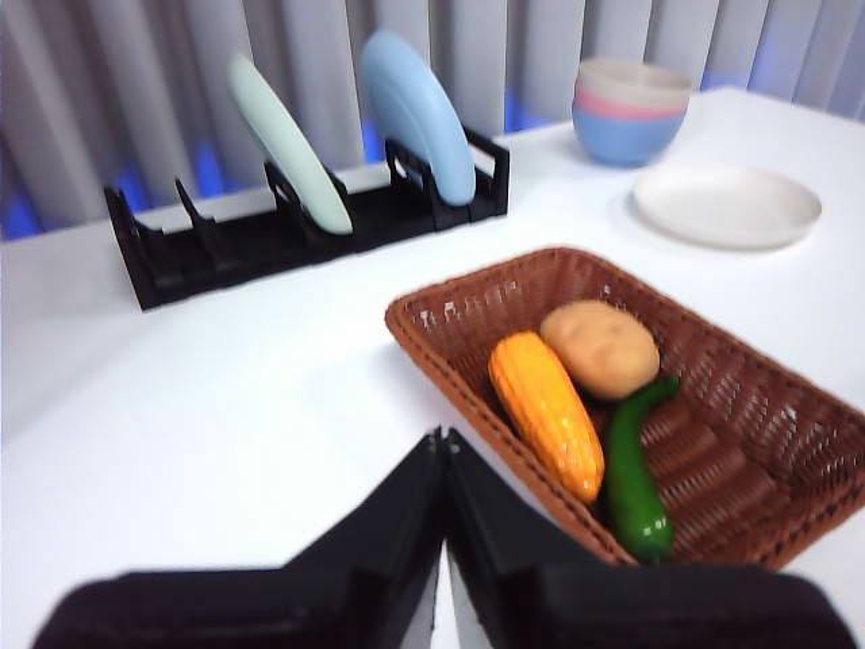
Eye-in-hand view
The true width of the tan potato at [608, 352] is 6cm.
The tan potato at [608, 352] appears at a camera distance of 40cm.
